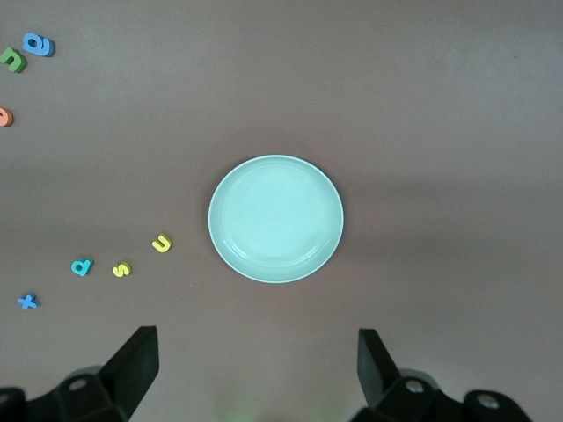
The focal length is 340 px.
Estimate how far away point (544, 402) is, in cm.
62.6
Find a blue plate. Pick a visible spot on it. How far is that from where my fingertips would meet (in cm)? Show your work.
Where the fingertips would meet: pixel (261, 336), depth ≈ 16.4 cm
Blue plate: pixel (276, 214), depth ≈ 51.7 cm
Ahead = object depth - fingertip depth = 51.7 - 16.4 = 35.3 cm
Right of the fingertips ≈ 0.0 cm
Down from the fingertips ≈ -5.6 cm
Straight-line distance = √(ahead² + right² + down²) = √(35.3² + 0.0² + (-5.6)²) = 35.7 cm
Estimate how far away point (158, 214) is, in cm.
51.9
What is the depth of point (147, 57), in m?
0.455
